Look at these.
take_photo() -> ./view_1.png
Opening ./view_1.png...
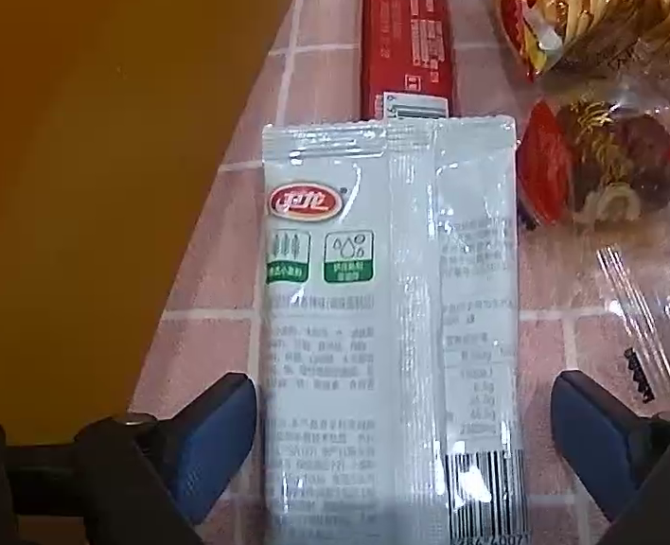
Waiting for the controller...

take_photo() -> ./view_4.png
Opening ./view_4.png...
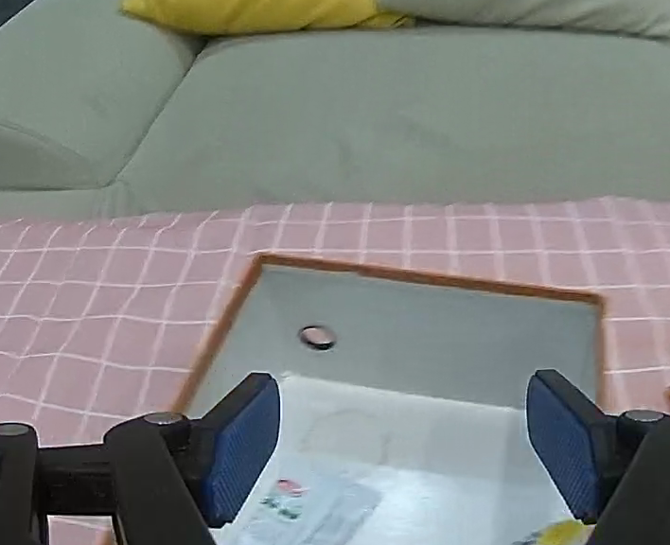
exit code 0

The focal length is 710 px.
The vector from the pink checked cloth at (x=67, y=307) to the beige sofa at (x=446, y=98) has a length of 467 millimetres.
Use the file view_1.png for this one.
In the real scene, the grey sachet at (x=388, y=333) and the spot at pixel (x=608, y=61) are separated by 89 millimetres, point to point.
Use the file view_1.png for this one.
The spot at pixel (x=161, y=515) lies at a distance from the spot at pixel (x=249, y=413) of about 66 millimetres.
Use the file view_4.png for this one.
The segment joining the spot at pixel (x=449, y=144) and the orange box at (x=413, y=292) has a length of 337 millimetres.
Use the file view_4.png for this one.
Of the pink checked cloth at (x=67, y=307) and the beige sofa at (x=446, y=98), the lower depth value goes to the pink checked cloth.
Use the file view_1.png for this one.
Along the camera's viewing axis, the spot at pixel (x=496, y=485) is 136 millimetres out.
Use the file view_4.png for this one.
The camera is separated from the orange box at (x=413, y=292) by 412 millimetres.
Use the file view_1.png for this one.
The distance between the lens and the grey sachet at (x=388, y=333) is 151 millimetres.
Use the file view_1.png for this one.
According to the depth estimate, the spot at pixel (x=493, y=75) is 203 millimetres from the camera.
